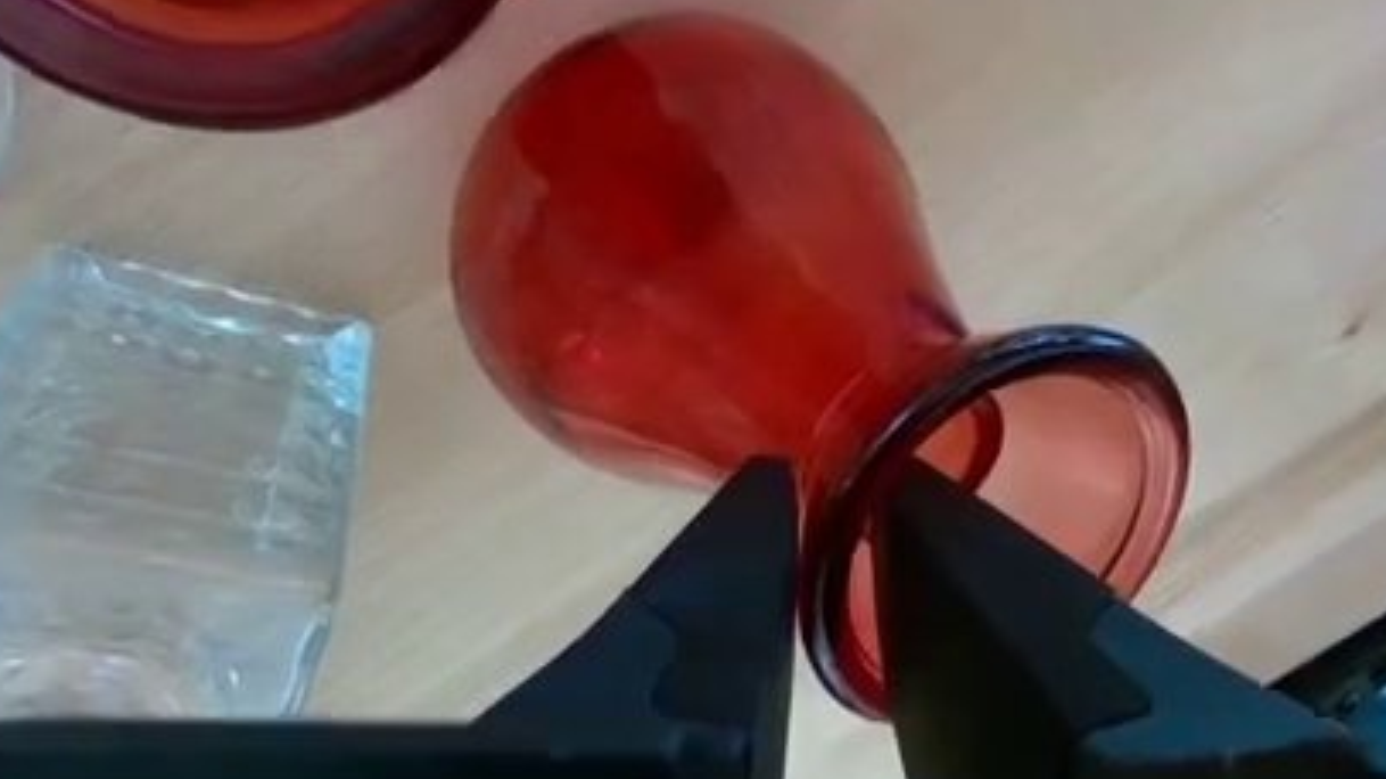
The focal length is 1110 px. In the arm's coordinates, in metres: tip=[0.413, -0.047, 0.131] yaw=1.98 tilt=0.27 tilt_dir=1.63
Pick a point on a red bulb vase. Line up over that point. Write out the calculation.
Red bulb vase: at (715, 278)
Where the gripper would land: (646, 190)
Gap right in the picture ≈ -0.004 m
Gap up in the picture ≈ 0.013 m (measured in the arm's xy plane; from this camera angle, the point appears below the landing spot)
Picture right, in the arm's axes = (cos(yaw), sin(yaw)) = (cos(1.98), sin(1.98)) = (-0.398, 0.917)
Picture up, in the arm's axes = (-sin(yaw), cos(yaw)) = (-0.917, -0.398)
Move = gap right × picture right + gap up × picture up = -0.004 × (-0.398, 0.917) + 0.013 × (-0.917, -0.398) = (-0.010, -0.009) m
Target = tip + move = (0.413, -0.047) + (-0.010, -0.009) = (0.403, -0.056) m
Distance to move = √((-0.010)² + (-0.009)²) = 0.013 m
Lined up before the move (within 0.02 m)? 0.013 < 0.02, so yes
